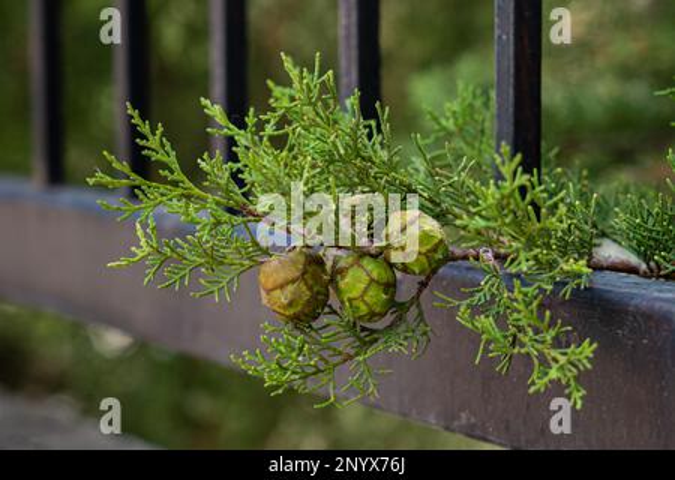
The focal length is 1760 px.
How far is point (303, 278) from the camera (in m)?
0.688
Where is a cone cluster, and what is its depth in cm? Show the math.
Location: (353, 273)
Endpoints: (263, 302), (446, 242)
Size in pixels = √((446 − 263)² + (302 − 242)²) = 193 px
Physical size ≈ 7.5 cm
Depth = focal length × physical size / size in pixels = 1760 × 7.5 / 193 = 68.4 cm
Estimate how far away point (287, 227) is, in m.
0.690
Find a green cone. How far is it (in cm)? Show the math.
Location: (294, 285)
Endpoints: (276, 257), (315, 318)
Size in pixels = √((315 − 276)² + (318 − 257)²) = 72 px
Physical size ≈ 2.9 cm
Depth = focal length × physical size / size in pixels = 1760 × 2.9 / 72 = 70.9 cm
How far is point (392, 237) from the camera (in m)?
0.684
